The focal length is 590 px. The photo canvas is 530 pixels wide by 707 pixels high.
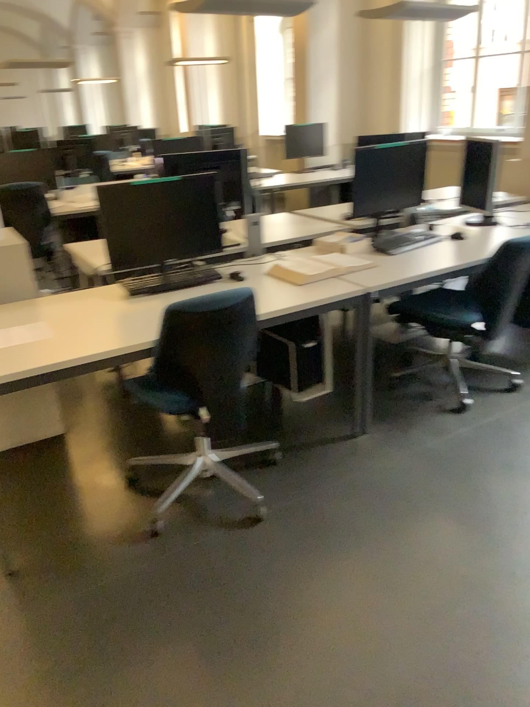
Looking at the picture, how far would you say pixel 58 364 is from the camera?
6.14ft

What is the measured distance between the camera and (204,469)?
240 centimetres

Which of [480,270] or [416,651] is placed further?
[480,270]

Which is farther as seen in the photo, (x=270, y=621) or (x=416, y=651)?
(x=270, y=621)

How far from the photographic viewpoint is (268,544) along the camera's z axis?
212cm

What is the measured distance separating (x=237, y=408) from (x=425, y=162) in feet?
6.17

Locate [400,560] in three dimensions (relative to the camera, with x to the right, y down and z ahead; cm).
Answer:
(47, 73, 201)

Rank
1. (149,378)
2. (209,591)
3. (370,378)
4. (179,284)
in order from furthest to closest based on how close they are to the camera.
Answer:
(370,378) → (179,284) → (149,378) → (209,591)

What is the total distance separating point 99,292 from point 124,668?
4.99 ft

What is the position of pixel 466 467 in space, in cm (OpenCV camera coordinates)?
(86, 51, 250)

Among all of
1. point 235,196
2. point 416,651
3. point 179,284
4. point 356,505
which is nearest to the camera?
point 416,651

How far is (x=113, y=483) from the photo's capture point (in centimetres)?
252

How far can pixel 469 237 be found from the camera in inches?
126

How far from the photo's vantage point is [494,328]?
330 cm

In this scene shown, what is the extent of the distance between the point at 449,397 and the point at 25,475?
2059 mm

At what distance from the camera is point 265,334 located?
2840 mm

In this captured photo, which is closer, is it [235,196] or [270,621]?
[270,621]

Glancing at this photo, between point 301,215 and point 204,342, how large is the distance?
222cm

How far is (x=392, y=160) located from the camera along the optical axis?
3098 millimetres

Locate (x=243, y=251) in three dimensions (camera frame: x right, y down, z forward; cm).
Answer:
(-11, -51, 318)

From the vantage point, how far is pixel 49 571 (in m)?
2.03

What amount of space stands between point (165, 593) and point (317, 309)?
3.84 feet

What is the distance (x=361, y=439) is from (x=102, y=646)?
4.74ft
